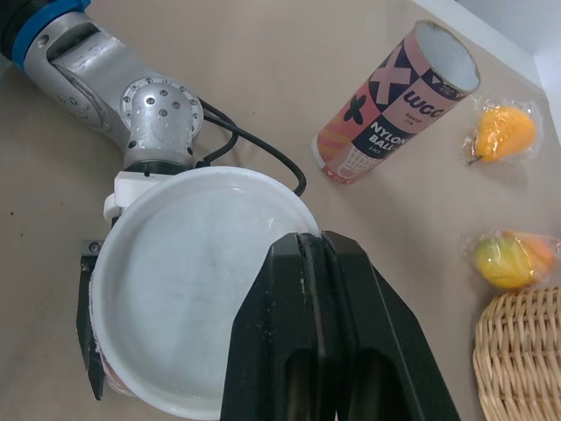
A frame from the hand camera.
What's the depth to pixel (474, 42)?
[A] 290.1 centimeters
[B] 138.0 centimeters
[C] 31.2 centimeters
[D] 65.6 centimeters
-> [D] 65.6 centimeters
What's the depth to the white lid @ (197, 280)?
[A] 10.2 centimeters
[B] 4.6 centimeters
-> [A] 10.2 centimeters
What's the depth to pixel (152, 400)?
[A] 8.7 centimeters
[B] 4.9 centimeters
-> [A] 8.7 centimeters
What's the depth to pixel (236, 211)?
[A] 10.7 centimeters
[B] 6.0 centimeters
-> [A] 10.7 centimeters
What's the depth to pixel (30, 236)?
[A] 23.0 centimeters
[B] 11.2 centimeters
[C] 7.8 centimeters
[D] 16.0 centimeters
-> [A] 23.0 centimeters
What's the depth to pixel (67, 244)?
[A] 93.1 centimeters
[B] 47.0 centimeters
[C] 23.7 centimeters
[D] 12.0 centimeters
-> [C] 23.7 centimeters
